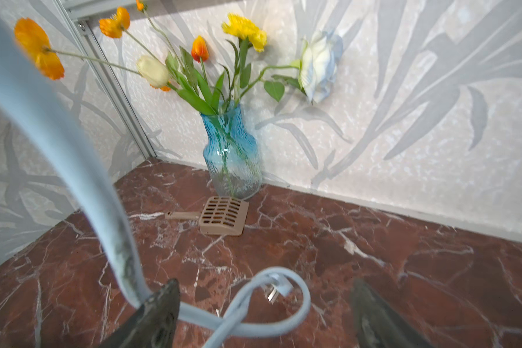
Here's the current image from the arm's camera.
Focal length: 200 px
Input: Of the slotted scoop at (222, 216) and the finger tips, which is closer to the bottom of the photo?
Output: The finger tips are closer to the bottom edge than the slotted scoop at (222, 216).
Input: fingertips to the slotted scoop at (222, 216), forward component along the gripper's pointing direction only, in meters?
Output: Still 0.268 m.
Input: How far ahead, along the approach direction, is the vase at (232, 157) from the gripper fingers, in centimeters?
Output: The vase at (232, 157) is 33.0 cm ahead.
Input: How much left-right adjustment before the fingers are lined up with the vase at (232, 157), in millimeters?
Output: Approximately 71 mm left.
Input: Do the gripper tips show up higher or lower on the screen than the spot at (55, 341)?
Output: The gripper tips are higher in the photo.
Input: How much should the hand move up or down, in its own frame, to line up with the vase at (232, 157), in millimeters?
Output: The up/down move of the end effector in its own frame that lines it up with the vase at (232, 157) is 69 mm down.
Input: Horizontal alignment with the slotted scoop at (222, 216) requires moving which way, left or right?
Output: Going by the photo, left.
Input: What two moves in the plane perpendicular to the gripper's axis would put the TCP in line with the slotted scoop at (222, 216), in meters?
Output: The gripper should go 0.089 m left and 0.168 m down.
